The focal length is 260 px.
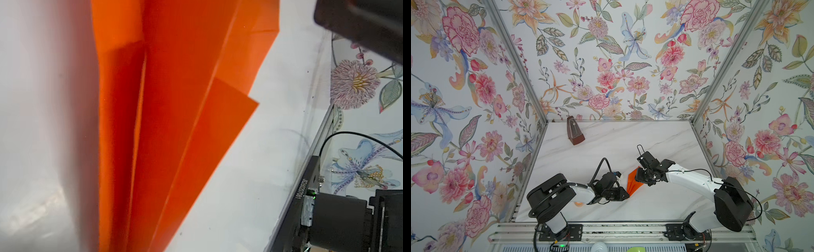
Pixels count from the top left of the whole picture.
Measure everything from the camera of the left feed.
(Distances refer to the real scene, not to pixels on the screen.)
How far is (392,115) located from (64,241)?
648 mm

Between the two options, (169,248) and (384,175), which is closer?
(169,248)

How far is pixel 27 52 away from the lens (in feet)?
0.187

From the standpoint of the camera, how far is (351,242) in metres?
0.324

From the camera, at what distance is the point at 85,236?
0.258ft

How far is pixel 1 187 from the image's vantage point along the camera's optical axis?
0.178ft

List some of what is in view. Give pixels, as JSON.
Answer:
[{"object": "paper", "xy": [159, 143]}]

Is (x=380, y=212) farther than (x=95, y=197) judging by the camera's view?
Yes

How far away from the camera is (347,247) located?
12.85 inches

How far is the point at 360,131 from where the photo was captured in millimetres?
621

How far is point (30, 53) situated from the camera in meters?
0.058

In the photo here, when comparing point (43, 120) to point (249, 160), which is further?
point (249, 160)

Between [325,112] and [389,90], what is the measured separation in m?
0.143

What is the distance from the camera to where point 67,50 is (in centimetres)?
6.6

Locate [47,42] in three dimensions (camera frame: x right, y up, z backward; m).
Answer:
(-0.039, 0.020, -0.061)

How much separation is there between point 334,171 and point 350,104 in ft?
0.494

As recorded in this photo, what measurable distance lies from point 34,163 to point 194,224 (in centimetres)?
9.8

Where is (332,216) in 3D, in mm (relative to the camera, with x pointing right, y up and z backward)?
(143, -97, -334)
